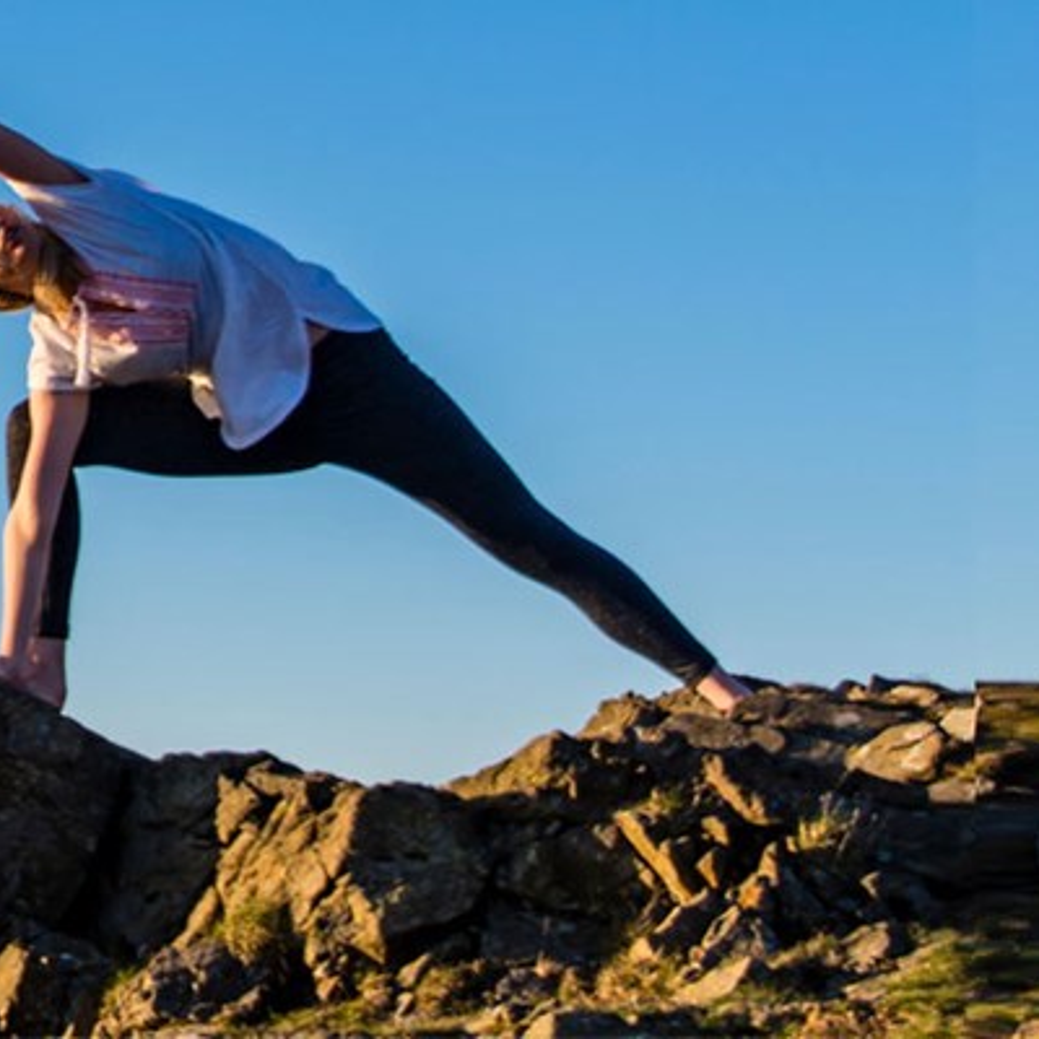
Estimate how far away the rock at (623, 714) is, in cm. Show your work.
Edges: (577, 735), (664, 703)
Actual size: about 35.8 cm
Size in the image = sqrt((664 - 577)^2 + (735 - 703)^2) = 93 px
Focal length: about 2550 px
Distance = focal length * actual size / size in the image = 2550 * 35.8 / 93 = 981.6 cm
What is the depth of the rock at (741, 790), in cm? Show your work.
Edges: (702, 760), (780, 825)
Actual size: about 33.1 cm
Size in the image = sqrt((780 - 702)^2 + (825 - 760)^2) = 102 px
Distance = focal length * actual size / size in the image = 2550 * 33.1 / 102 = 827.5 cm
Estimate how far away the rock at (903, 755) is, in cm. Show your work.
Edges: (846, 764), (947, 746)
Actual size: about 36.6 cm
Size in the image = sqrt((947 - 846)^2 + (764 - 746)^2) = 103 px
Distance = focal length * actual size / size in the image = 2550 * 36.6 / 103 = 906.1 cm
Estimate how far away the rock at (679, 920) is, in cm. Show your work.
Edges: (653, 953), (718, 894)
Actual size: about 27.7 cm
Size in the image = sqrt((718 - 653)^2 + (953 - 894)^2) = 88 px
Distance = focal length * actual size / size in the image = 2550 * 27.7 / 88 = 802.7 cm
